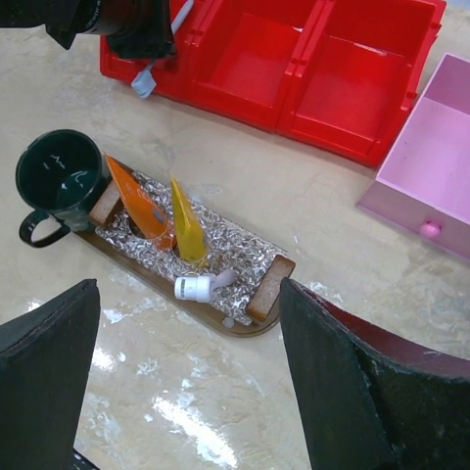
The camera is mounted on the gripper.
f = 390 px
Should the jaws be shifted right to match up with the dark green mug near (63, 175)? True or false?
false

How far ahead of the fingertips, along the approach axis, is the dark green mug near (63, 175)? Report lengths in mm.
It's 259 mm.

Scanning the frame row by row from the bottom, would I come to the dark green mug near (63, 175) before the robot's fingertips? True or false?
False.

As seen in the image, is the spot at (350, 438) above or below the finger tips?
In the image, the spot at (350, 438) is below the finger tips.

